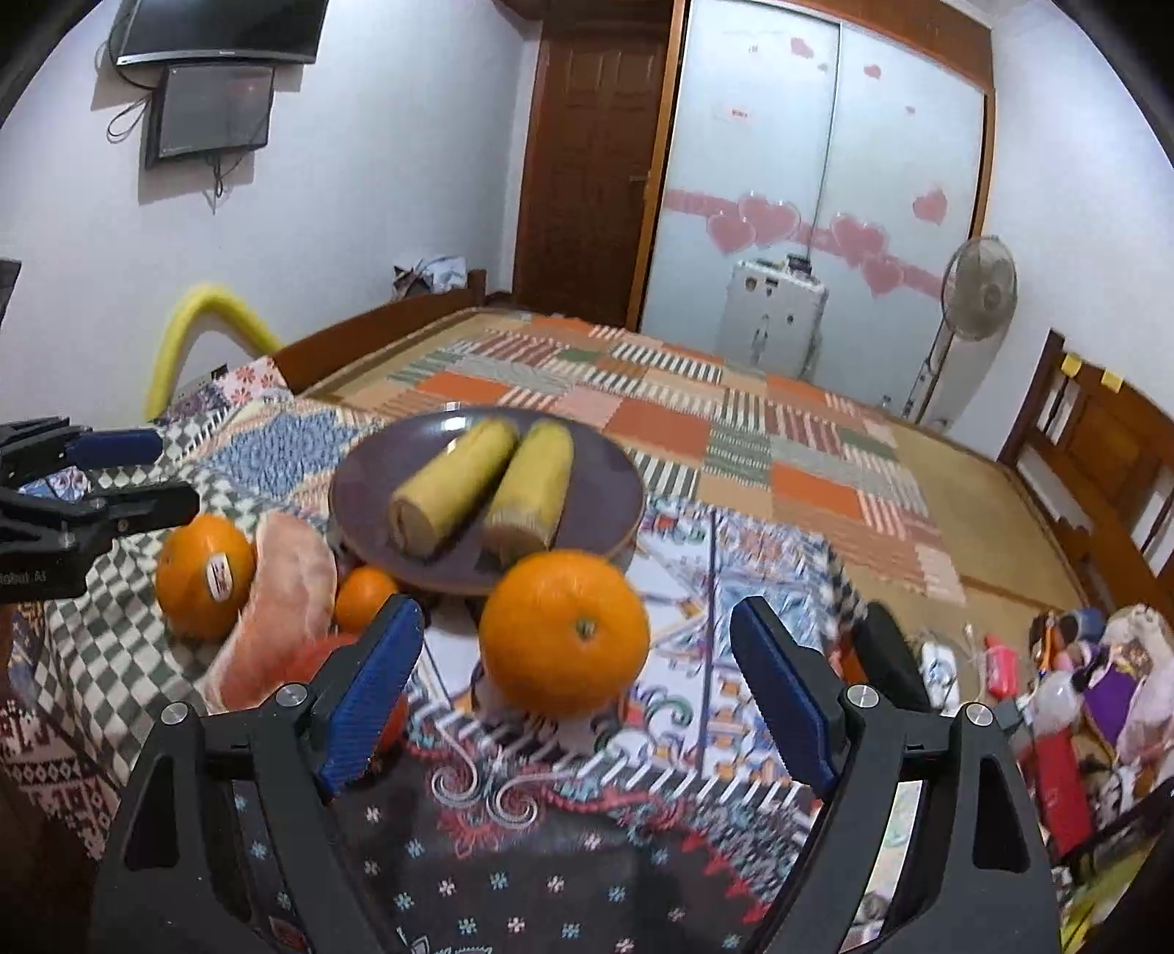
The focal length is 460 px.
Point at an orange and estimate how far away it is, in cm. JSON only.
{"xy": [564, 624], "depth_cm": 15.2}
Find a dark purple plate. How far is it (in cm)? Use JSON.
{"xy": [605, 494], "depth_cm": 28.1}
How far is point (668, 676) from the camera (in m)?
0.199
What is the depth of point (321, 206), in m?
1.203
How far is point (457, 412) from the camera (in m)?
0.341
